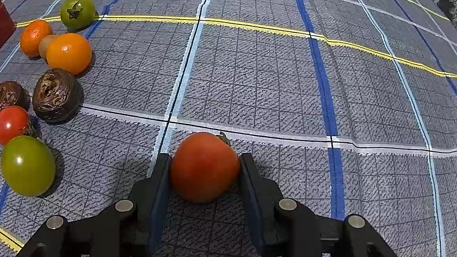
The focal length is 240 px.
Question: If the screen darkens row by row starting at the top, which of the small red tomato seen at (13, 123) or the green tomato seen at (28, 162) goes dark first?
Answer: The small red tomato.

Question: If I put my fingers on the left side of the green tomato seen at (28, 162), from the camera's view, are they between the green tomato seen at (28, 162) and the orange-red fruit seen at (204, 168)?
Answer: No.

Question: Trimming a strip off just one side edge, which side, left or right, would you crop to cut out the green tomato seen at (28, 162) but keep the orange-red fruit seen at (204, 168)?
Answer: Left.

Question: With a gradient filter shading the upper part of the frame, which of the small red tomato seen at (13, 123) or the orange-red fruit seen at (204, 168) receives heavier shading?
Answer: The small red tomato.

